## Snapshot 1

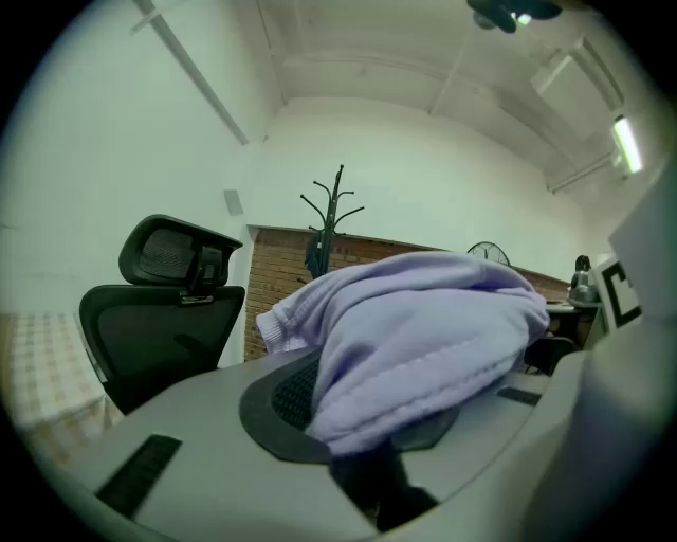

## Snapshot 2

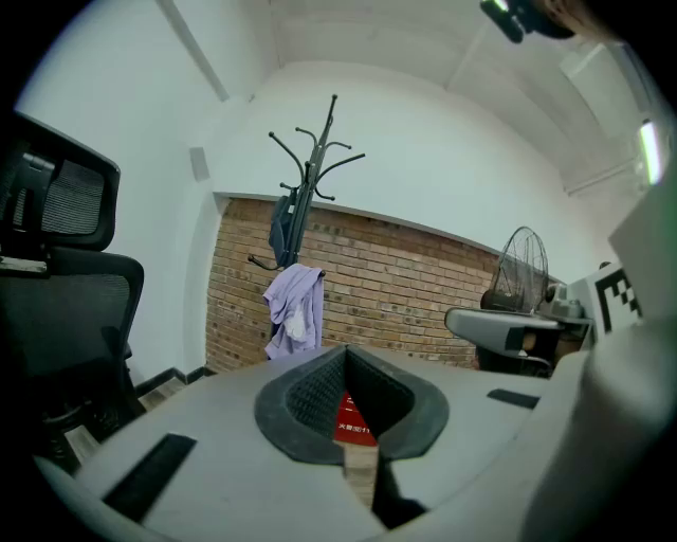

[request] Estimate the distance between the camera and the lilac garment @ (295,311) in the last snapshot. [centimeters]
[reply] 44.8cm.
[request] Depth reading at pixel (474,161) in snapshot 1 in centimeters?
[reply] Looks like 118.6cm.
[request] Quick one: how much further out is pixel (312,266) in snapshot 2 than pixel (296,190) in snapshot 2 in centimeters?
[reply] The gap is 40.0cm.
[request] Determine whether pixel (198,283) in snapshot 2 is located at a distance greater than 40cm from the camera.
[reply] yes
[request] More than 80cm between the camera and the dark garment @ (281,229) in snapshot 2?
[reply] no
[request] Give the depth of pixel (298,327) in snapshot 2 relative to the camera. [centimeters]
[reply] That's 45.0cm.
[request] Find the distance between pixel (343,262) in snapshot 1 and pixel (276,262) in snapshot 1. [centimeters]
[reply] Somewhere around 58.1cm.
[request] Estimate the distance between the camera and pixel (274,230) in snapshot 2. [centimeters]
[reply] About 51.7cm from the camera.
